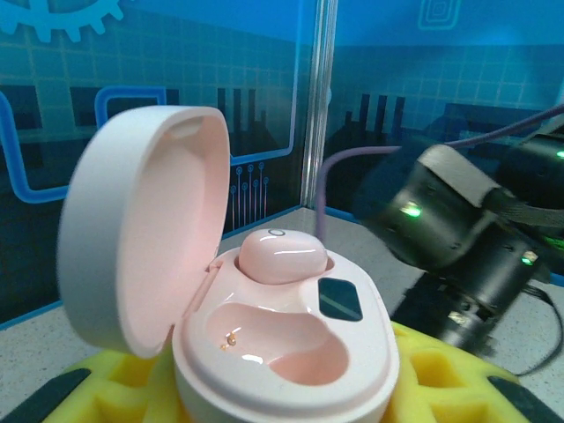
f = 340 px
Q1. The earbud near <275, 256> length? No need to be exact.
A1. It's 0.02m long.

Q2. Judging from the image, how far is the charging case near <331, 363> from the earbud near <275, 256>? No need to be exact.
A2. Roughly 0.03m in a straight line.

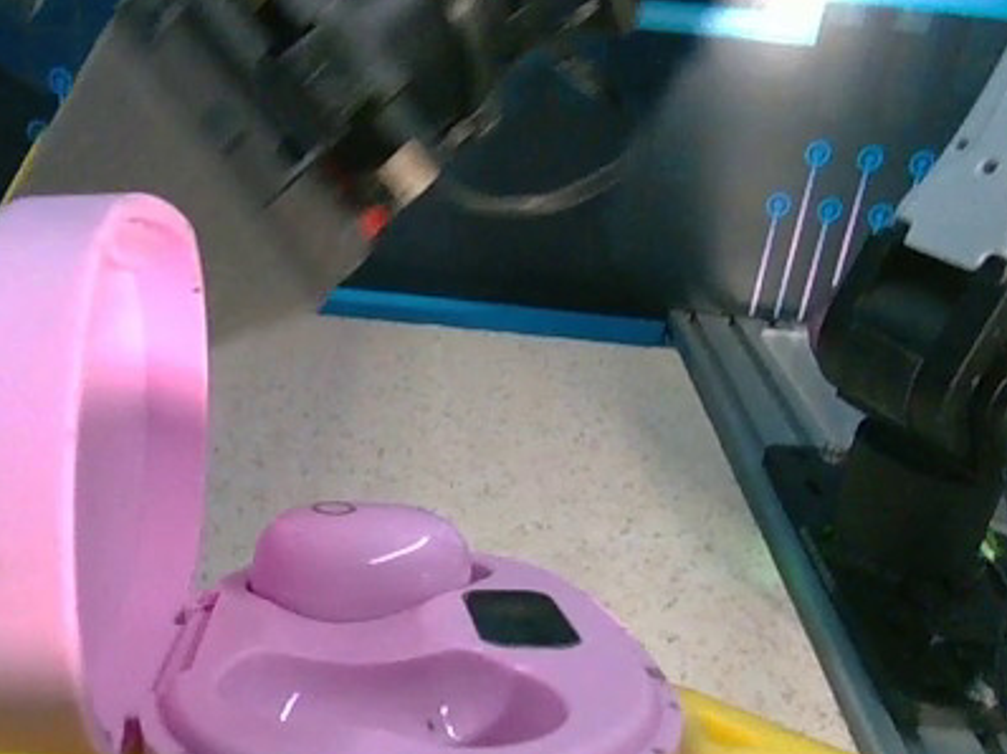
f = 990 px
Q3. Judging from the image, how far is the pink charging case near <373, 740> from the earbud near <337, 562>? No need to be exact.
A3. Roughly 0.02m in a straight line.

